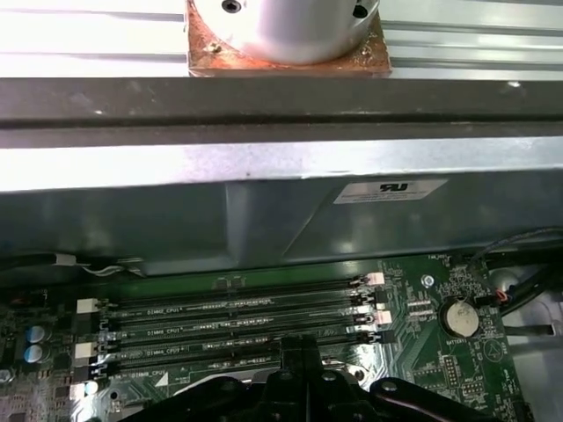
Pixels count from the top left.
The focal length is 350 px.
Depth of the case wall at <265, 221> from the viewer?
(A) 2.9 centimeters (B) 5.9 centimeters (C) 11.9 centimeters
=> C
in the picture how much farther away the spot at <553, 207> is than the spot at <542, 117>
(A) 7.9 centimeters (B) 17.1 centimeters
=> A
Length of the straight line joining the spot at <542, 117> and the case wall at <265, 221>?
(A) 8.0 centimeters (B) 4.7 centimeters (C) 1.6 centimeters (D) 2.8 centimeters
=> A
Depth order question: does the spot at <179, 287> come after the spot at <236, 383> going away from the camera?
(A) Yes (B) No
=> A
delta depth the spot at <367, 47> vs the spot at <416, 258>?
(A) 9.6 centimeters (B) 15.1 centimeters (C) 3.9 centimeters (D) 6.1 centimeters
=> D
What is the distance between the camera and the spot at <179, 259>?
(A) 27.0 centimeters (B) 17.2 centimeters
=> B
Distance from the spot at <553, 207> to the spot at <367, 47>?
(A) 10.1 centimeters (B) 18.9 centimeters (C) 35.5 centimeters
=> B
